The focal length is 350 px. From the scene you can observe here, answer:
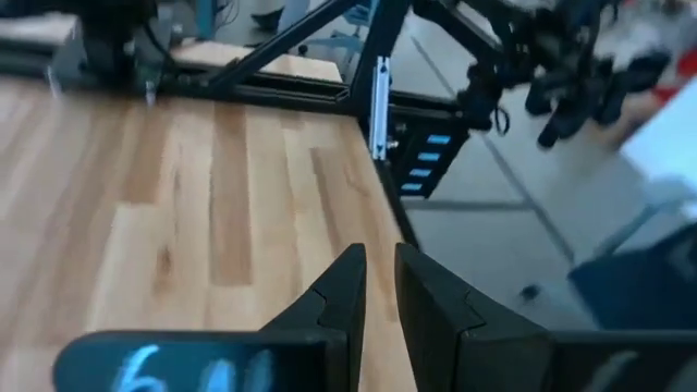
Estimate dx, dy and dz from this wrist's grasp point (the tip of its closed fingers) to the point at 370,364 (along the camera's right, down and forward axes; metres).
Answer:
(0.009, 0.136, 0.220)

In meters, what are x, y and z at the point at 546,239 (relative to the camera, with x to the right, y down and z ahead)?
(1.156, 0.236, 2.075)

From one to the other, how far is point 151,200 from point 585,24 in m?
0.676

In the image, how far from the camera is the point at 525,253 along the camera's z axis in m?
1.933

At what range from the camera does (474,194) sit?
2.168m

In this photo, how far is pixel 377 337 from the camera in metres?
0.350

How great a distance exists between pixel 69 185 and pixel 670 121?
3926 mm

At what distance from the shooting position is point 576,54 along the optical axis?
0.559 m

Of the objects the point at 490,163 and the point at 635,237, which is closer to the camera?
the point at 635,237

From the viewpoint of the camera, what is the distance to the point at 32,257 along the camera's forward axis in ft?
0.997

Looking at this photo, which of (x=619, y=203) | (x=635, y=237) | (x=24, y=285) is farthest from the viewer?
(x=619, y=203)

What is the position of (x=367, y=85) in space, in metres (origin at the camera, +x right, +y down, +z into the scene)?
(0.027, -0.184, 0.571)

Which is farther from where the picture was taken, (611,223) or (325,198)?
(611,223)

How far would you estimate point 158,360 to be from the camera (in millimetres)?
36

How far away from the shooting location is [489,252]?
1.857 m

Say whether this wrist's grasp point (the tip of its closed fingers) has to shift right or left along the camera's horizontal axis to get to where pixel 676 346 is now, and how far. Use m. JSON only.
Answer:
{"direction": "right", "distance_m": 0.023}

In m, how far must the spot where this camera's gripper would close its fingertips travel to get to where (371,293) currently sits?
0.286

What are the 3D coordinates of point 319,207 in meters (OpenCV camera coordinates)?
(-0.039, 0.010, 0.448)

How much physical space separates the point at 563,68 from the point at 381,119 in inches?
12.25

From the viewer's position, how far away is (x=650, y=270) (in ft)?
3.962

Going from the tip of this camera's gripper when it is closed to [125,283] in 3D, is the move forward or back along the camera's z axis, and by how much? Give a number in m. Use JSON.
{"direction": "forward", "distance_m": 0.203}

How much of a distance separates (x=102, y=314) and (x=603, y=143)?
4.122 m

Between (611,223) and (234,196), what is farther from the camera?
(611,223)

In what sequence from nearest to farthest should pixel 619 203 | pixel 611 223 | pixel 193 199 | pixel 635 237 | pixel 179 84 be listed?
pixel 193 199 → pixel 179 84 → pixel 635 237 → pixel 611 223 → pixel 619 203

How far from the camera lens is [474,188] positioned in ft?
7.264

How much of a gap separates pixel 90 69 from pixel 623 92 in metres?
0.777

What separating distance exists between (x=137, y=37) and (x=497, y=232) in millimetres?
1926
